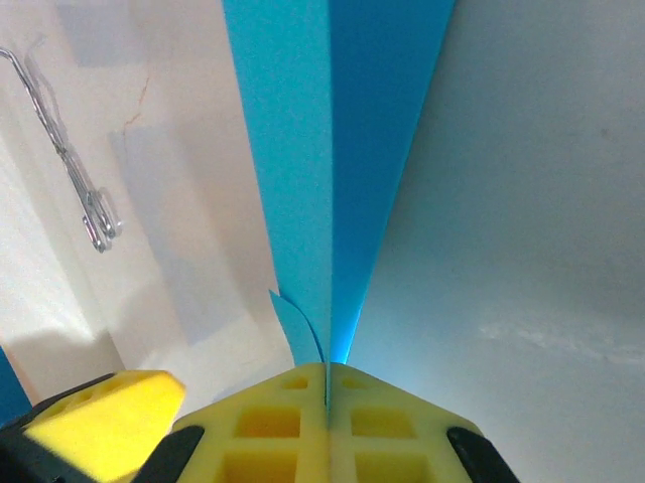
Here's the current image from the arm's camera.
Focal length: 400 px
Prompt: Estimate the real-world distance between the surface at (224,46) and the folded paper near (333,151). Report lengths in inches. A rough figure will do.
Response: 3 in

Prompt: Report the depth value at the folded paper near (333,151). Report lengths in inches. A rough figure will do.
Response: 4 in

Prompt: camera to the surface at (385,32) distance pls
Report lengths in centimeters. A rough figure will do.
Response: 8 cm

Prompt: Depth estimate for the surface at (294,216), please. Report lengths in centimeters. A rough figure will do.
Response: 12 cm

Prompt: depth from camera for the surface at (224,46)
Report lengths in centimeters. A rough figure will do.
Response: 15 cm

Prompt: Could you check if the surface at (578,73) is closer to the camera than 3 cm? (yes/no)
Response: No

